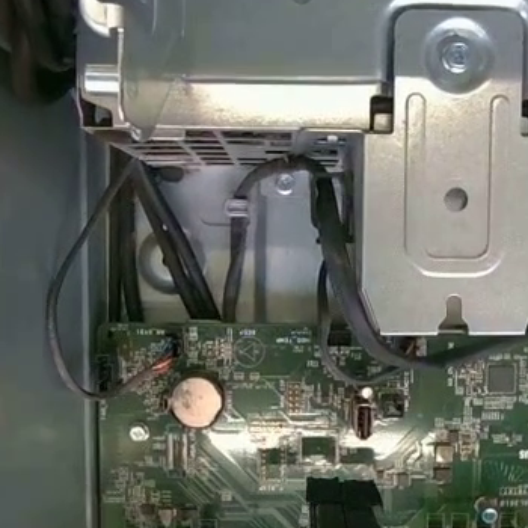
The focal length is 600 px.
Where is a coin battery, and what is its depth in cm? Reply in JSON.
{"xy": [195, 399], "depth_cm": 23.5}
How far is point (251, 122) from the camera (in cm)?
15.7
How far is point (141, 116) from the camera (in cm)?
10.7
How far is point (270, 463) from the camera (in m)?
0.24
